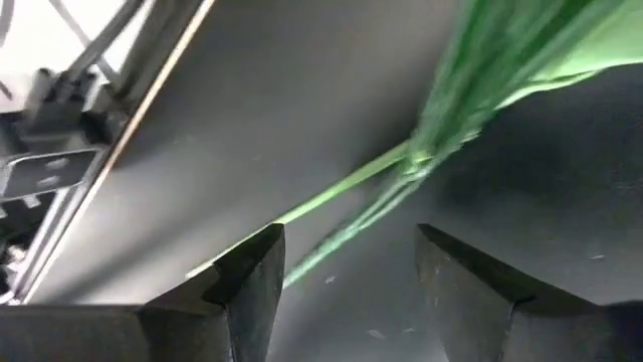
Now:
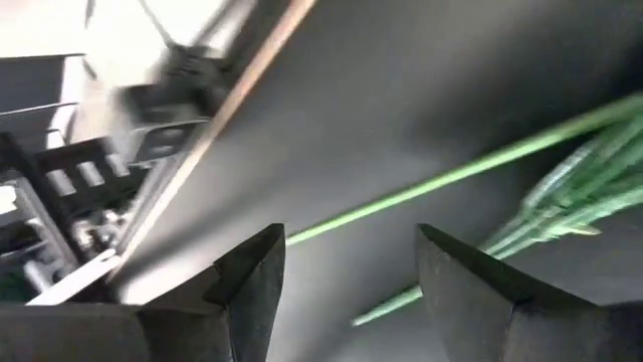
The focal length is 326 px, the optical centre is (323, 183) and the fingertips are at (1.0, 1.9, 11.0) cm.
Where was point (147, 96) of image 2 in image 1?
[17, 124]
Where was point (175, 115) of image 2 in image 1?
[63, 143]
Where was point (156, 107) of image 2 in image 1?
[33, 135]
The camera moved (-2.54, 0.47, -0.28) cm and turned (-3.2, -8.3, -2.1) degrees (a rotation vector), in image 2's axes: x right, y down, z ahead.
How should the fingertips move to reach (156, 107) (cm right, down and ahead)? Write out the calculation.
Same point in image 1: (33, 135)
Lens distortion: small
With the camera's turn undone = (33, 135) rotated by (3.2, 8.3, 2.1) degrees = (108, 114)
Shift in x = 108 - 156 = -48 px
Pixels from centre = 108 - 323 = -215 px
Depth = (focal length * move right - pixels from centre * move ahead) / shift = (326 * (-2.54) - (-215) * (-0.28)) / (-48) = (-828.04 - 60.2) / (-48) = -888.24 / (-48) = 18.5 cm
Right of the camera ~ -9.6 cm
Down from the camera ~ -4.4 cm
From the fingertips = (right, down, depth) - fingertips = (-9.6, -4.4, 18.5) - (1.0, 1.9, 11.0) = (-10.6, -6.3, 7.5) cm
Between the fingers? no
